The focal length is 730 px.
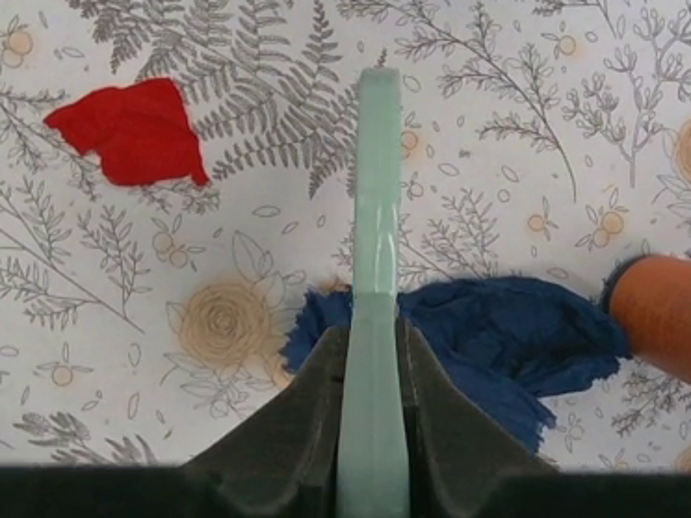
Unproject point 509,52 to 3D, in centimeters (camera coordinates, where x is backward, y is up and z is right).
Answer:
(-35.3, 10.1, 8.1)

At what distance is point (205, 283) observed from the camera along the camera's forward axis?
34.7 cm

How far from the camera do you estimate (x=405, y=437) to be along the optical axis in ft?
0.31

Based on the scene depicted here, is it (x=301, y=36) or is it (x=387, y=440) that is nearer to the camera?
(x=387, y=440)

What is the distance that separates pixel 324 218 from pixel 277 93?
62 millimetres

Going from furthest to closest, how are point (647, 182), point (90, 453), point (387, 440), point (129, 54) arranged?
point (647, 182) → point (90, 453) → point (129, 54) → point (387, 440)

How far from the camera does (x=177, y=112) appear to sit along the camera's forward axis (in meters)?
0.33

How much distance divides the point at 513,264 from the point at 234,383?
15.0 cm

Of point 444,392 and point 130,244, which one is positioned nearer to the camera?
point 444,392

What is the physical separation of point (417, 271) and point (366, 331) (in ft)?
0.80

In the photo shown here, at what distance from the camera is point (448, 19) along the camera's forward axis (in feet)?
1.14

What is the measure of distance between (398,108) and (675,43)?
0.869 ft

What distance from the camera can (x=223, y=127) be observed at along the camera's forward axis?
338mm

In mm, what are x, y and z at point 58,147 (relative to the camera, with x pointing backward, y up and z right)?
(-328, 49, -127)

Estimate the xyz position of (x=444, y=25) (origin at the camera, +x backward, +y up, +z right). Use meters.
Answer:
(-0.346, 0.112, 0.048)

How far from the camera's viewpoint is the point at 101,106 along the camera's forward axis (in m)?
0.33

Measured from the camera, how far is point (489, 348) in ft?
1.19

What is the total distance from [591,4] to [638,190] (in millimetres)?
98

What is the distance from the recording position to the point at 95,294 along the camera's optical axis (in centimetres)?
34.0

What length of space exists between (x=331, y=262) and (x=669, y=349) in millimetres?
160

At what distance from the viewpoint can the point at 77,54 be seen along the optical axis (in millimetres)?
324

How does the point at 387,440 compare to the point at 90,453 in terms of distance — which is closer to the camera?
the point at 387,440

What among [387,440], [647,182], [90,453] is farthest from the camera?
[647,182]
